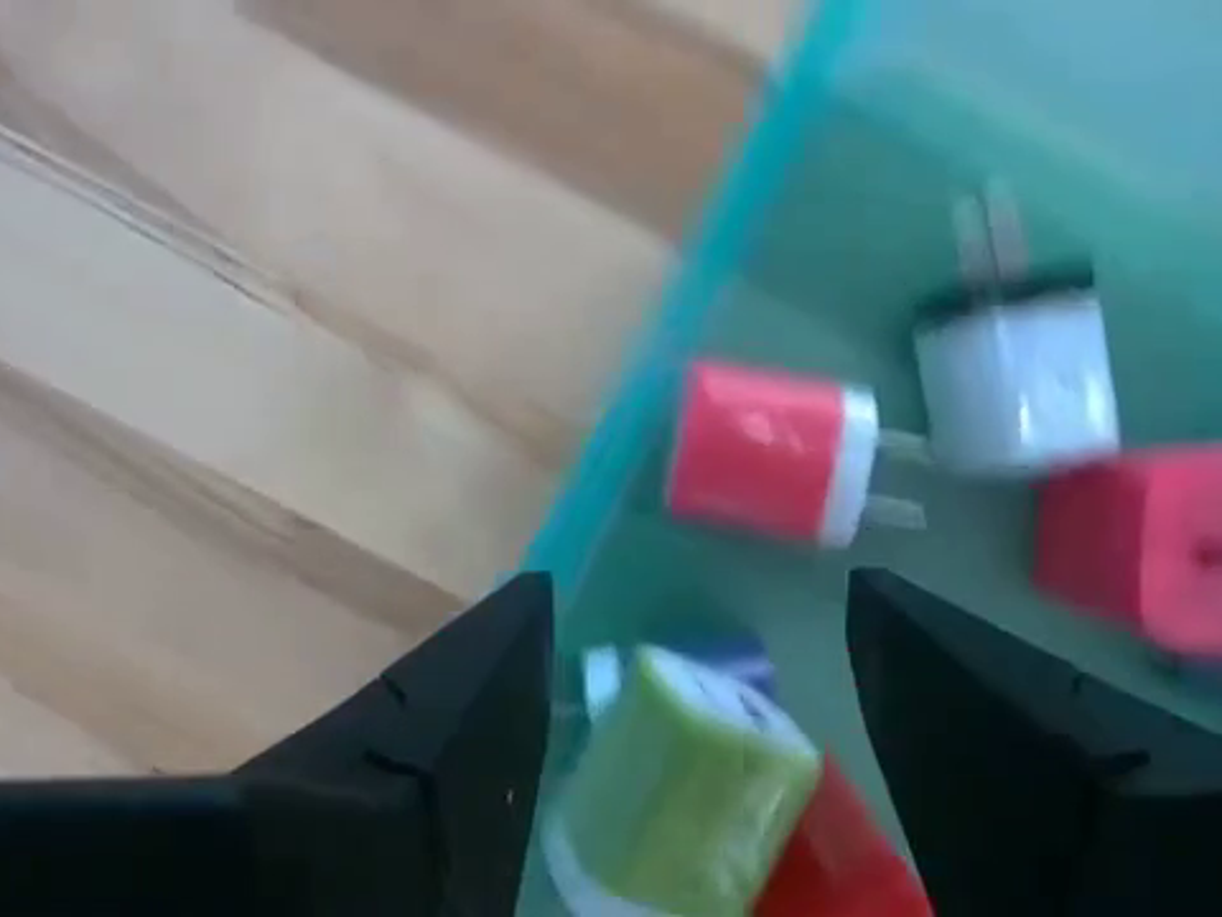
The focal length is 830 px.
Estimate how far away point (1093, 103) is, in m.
0.18
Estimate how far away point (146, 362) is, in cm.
17.6
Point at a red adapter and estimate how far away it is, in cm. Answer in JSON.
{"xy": [1190, 536], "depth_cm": 13.6}
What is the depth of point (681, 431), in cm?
14.1
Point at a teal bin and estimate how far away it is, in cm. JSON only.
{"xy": [1200, 131], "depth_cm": 17.7}
